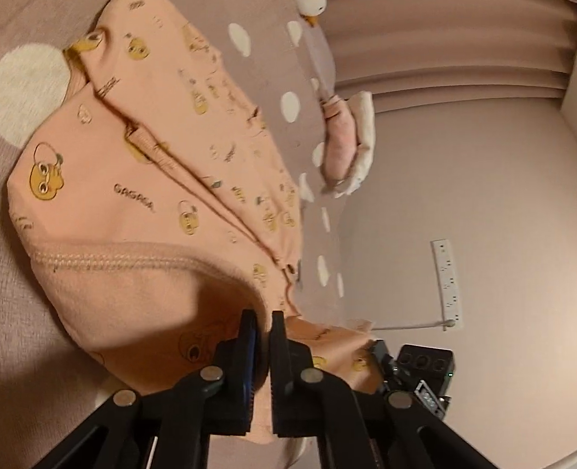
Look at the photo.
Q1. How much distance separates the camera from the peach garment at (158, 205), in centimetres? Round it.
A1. 17 cm

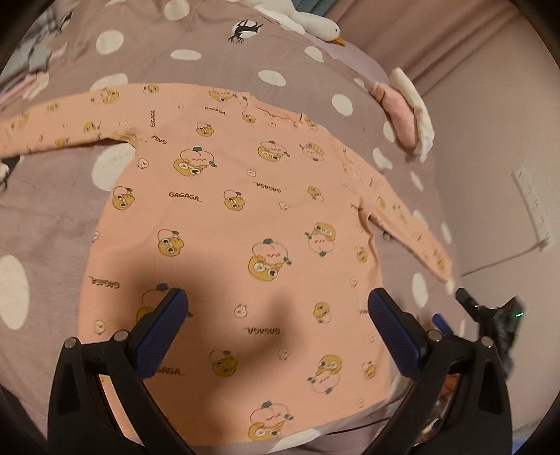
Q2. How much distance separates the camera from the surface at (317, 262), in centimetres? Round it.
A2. 24 cm

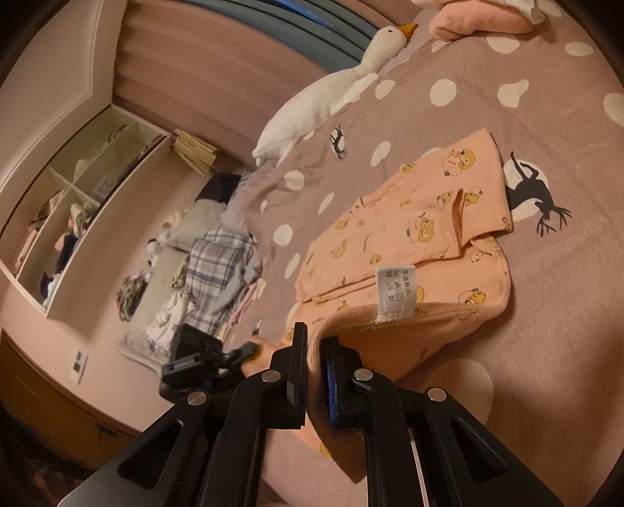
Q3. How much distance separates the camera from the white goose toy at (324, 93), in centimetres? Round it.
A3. 65 cm

